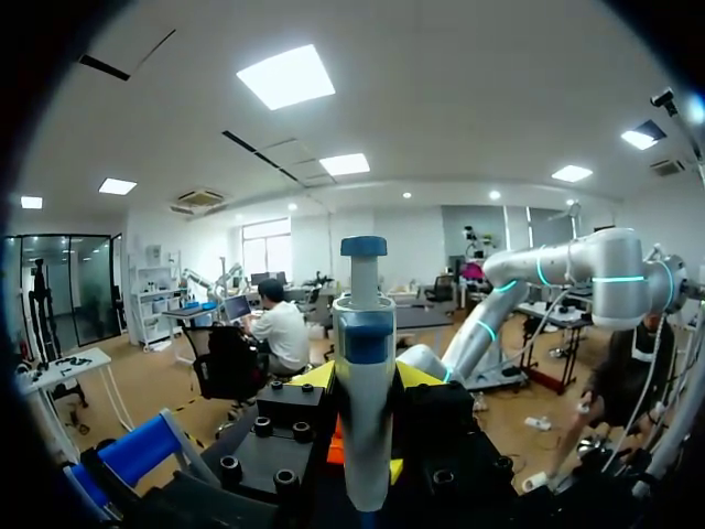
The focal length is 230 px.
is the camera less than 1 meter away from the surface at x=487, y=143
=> No.
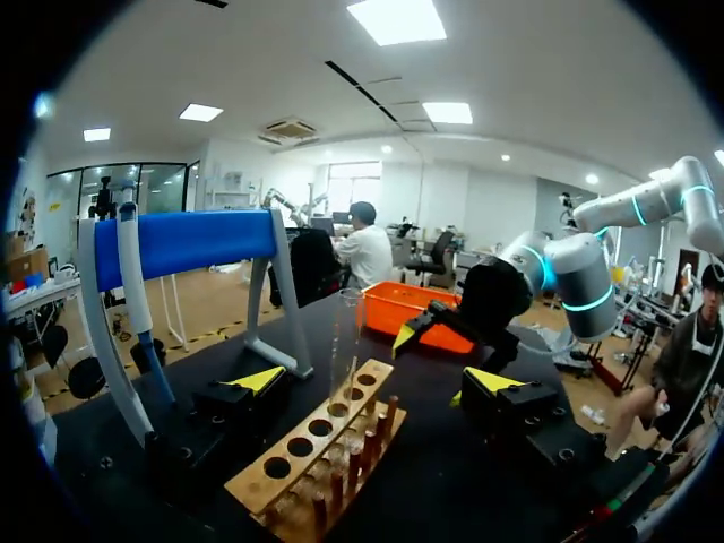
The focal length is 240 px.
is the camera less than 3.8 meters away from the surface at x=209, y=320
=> Yes.
